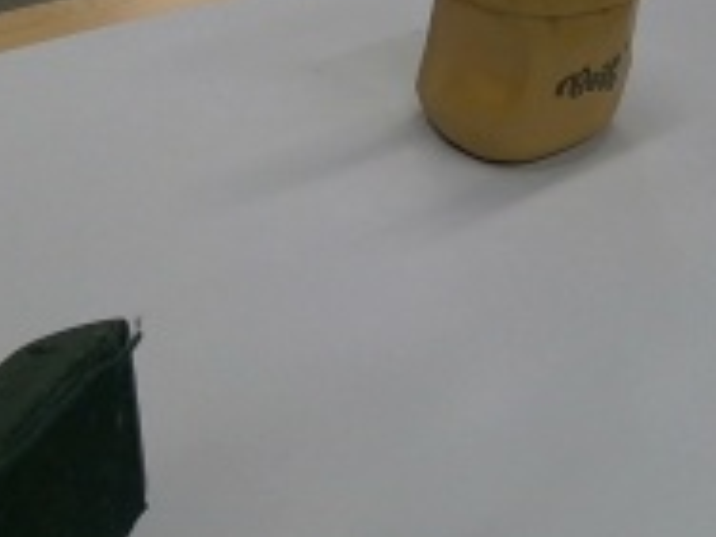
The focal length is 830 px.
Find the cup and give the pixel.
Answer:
(531, 36)

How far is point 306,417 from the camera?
22.9 cm

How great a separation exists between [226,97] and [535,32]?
14.2 cm

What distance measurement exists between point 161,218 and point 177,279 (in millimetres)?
35

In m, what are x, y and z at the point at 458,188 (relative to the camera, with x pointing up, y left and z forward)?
(0.030, -0.039, 0.314)

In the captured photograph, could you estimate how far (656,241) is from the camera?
287mm

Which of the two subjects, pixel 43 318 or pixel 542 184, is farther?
pixel 542 184

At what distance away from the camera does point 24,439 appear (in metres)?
0.068

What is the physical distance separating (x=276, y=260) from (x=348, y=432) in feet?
0.256

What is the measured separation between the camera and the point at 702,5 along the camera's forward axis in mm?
445

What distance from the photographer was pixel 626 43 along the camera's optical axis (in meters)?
0.313

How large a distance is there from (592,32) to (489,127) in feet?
0.162

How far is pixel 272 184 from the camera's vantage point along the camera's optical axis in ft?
1.037

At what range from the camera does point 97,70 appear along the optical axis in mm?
388

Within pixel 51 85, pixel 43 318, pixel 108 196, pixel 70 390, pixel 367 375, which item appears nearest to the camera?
pixel 70 390

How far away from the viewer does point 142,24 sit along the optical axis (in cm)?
42.7

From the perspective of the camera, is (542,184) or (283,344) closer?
(283,344)

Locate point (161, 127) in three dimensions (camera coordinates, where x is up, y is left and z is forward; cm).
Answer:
(5.8, 8.0, 34.9)
